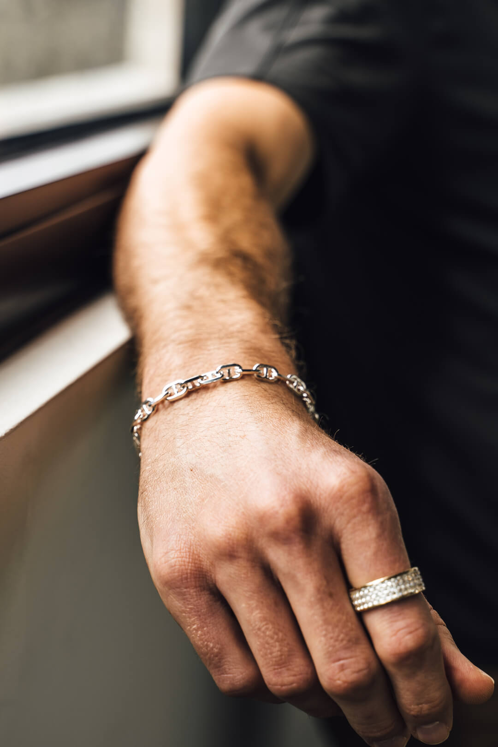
Question: Work out how long the pavé stone ring at pixel column 387, row 590 is. Measure in millimetres.
Answer: 22

